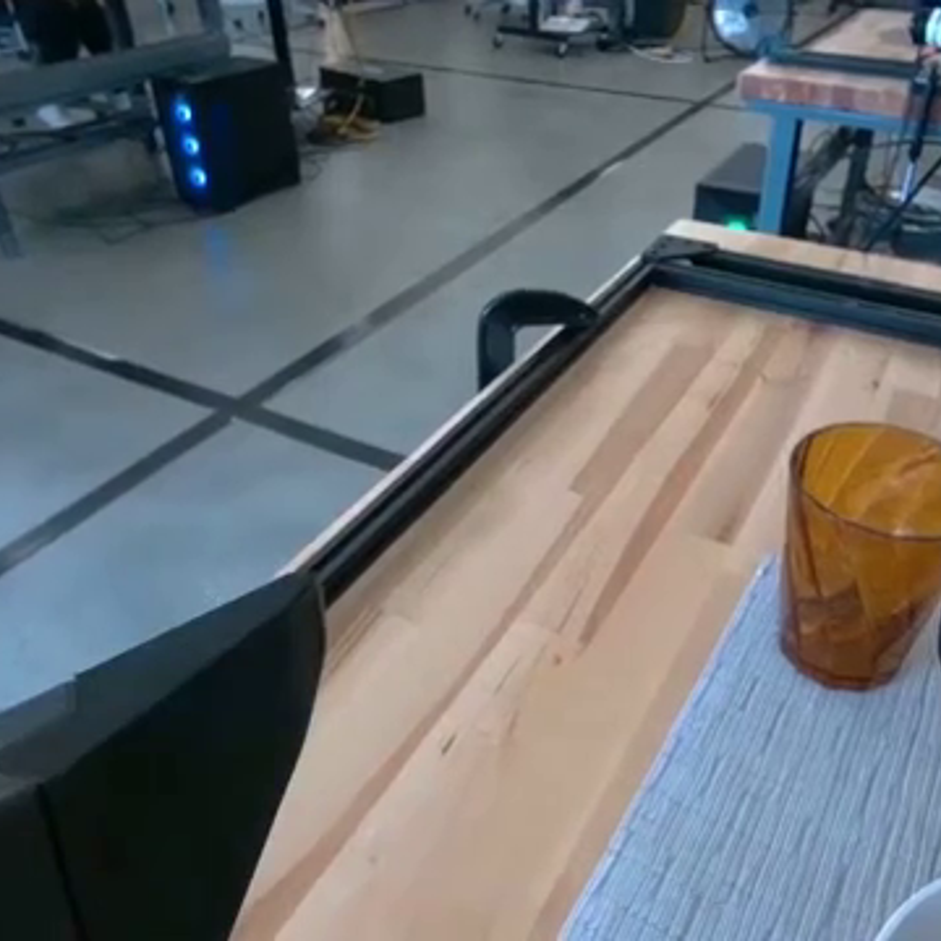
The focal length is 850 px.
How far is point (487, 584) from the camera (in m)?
0.508
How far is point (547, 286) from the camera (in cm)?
296.4
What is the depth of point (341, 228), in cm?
335.4
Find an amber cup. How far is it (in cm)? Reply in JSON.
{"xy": [890, 495], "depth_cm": 44.2}
